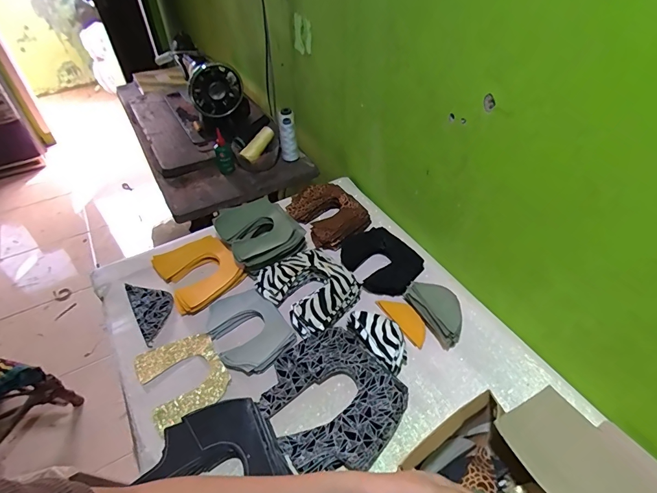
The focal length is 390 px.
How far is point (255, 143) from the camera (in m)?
1.005
